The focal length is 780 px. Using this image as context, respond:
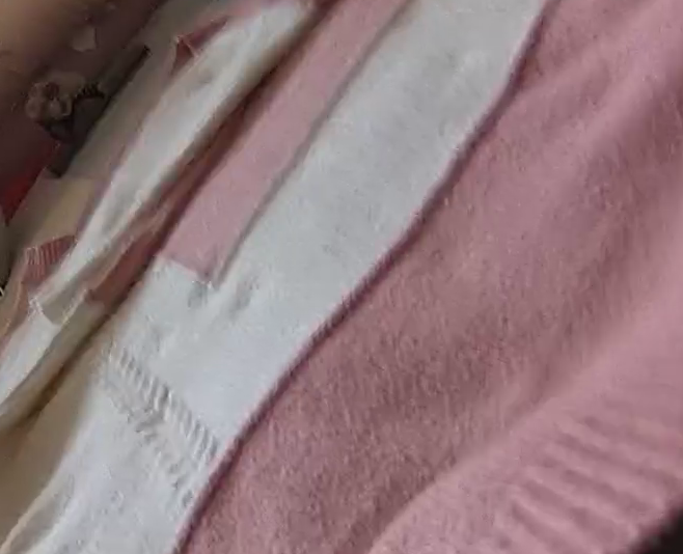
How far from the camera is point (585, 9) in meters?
0.229

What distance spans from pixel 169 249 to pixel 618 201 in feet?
0.762

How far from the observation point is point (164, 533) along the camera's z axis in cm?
21.5

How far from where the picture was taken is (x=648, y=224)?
0.161 meters

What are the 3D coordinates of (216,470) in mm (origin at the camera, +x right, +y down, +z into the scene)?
(-34, 54, 209)

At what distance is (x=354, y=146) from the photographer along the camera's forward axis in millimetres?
283

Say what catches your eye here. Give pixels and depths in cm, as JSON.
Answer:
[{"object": "sweater", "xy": [523, 247], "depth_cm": 18.8}]

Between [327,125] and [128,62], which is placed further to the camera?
[128,62]

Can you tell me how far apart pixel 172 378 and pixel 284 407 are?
82 millimetres

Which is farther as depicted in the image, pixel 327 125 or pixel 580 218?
pixel 327 125

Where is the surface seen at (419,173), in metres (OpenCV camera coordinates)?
(0.025, -0.032, 0.243)

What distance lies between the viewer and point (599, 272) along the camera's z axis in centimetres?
16.5

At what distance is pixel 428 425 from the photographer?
6.80 inches

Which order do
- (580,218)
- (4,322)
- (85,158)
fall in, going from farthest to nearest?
1. (85,158)
2. (4,322)
3. (580,218)

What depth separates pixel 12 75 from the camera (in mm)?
802

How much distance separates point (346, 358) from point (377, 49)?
167 mm

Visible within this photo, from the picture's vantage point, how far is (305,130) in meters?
0.322

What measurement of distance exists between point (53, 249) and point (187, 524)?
33.9cm
